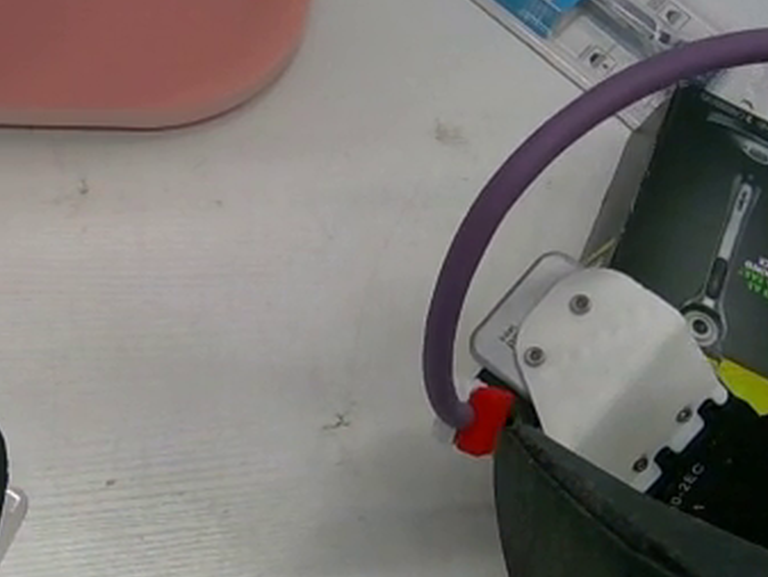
gap fingertips the black razor box at [732, 236]	13.6 inches
